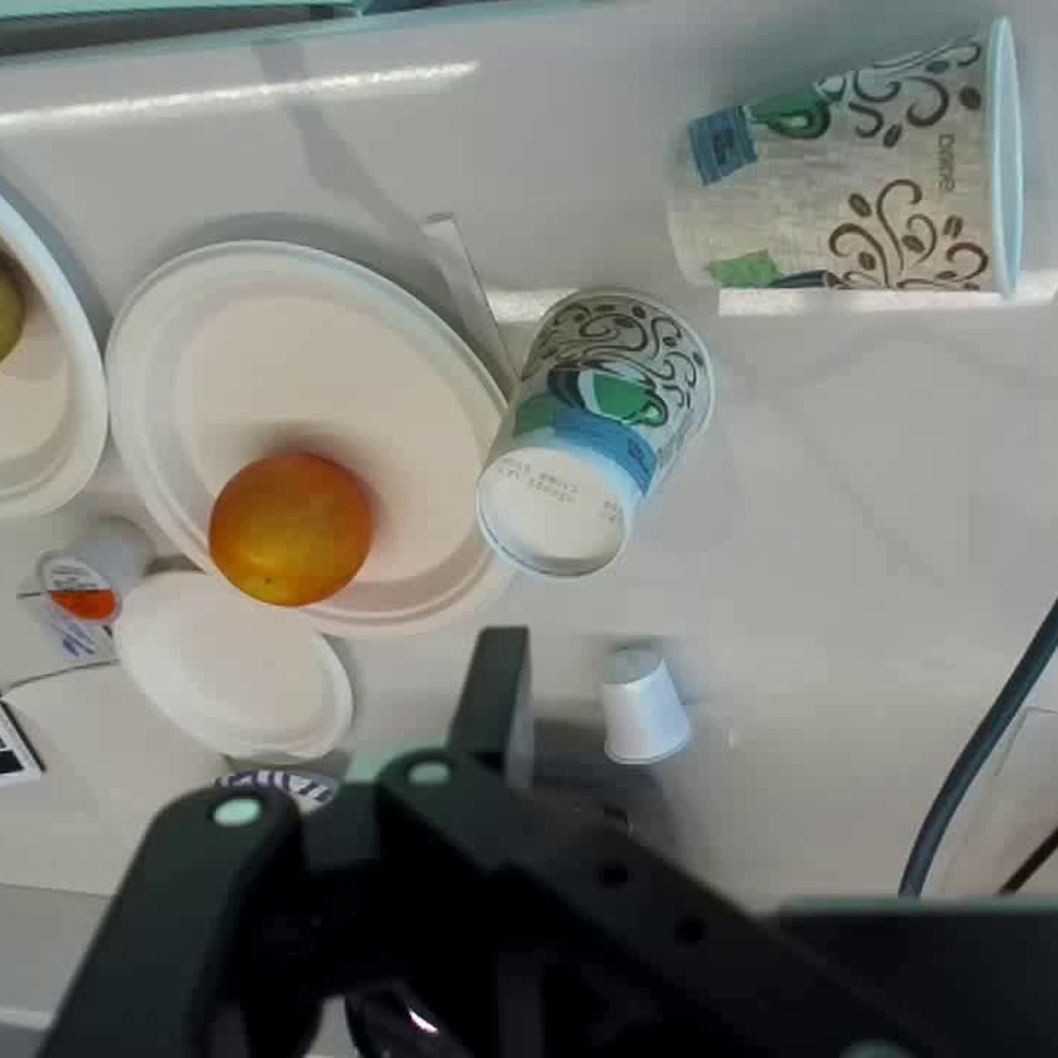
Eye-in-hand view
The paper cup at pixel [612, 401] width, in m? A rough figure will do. ~0.07 meters
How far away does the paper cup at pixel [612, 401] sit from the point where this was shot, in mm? ~416 millimeters
